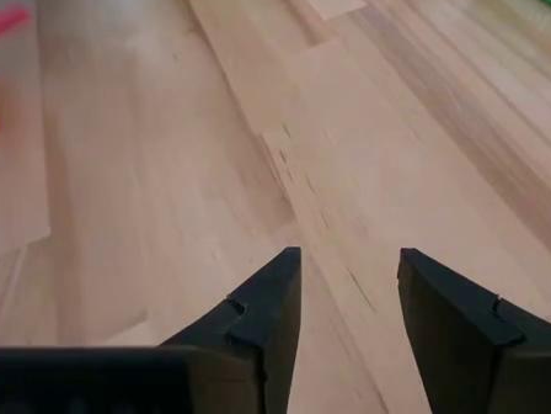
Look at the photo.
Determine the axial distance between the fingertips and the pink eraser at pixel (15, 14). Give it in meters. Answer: 0.316 meters
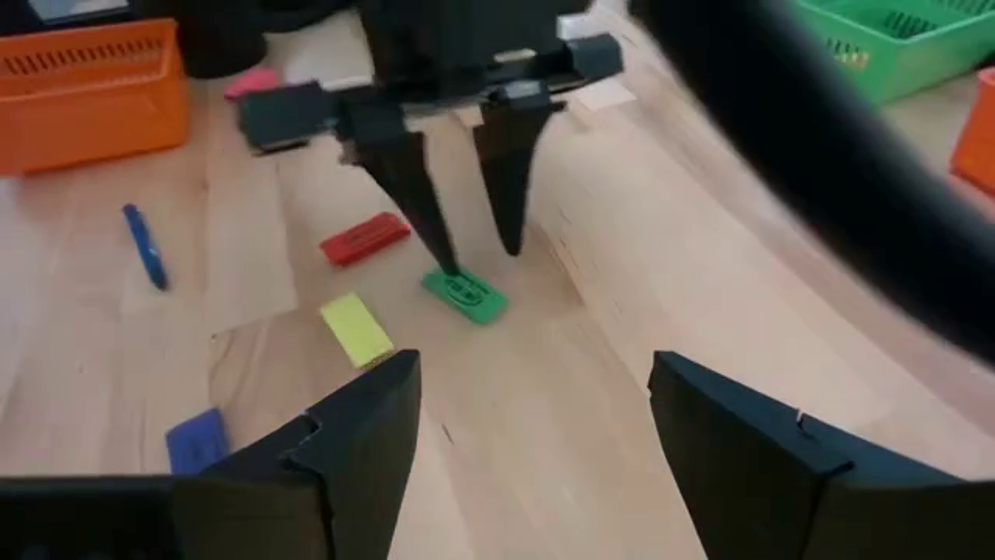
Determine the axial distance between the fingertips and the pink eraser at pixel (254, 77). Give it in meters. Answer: 0.383 meters
